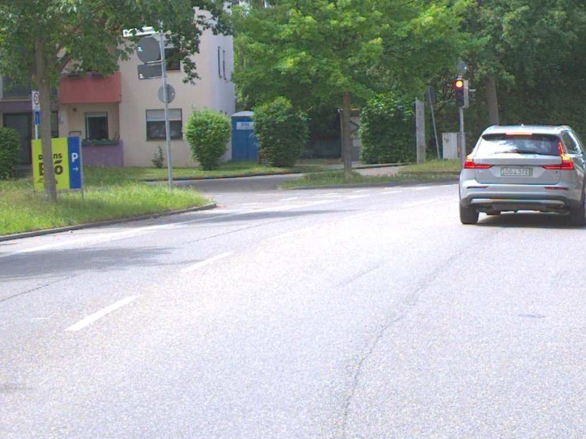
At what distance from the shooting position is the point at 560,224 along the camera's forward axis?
29.7 metres

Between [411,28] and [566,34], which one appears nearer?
[411,28]

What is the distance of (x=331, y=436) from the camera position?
9.96 m

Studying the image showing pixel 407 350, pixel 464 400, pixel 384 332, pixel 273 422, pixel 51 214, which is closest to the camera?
pixel 273 422

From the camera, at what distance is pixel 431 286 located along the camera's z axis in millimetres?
18850

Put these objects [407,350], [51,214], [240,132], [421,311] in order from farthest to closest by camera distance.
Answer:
[240,132] → [51,214] → [421,311] → [407,350]

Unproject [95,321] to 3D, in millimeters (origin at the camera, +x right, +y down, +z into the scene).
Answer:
(-1583, 814, 16012)

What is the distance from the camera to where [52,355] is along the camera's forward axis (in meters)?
13.6

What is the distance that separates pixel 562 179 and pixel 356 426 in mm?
18177

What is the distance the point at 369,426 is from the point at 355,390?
1.25 m

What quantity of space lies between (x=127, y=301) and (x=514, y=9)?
173ft

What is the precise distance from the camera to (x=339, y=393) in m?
11.5

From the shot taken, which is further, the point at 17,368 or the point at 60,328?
the point at 60,328

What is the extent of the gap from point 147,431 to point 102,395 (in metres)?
1.47

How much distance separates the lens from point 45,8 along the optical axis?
35.9 metres

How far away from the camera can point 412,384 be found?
11993 mm

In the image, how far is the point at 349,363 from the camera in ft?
41.7

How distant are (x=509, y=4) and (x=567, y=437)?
61403 millimetres

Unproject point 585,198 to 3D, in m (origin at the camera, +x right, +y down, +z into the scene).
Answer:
(4.18, -0.29, 28.19)

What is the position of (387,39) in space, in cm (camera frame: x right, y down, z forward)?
(289, -545, 6011)

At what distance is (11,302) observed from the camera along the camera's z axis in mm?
18031

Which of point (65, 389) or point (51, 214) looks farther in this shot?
point (51, 214)

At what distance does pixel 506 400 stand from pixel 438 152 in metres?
61.2
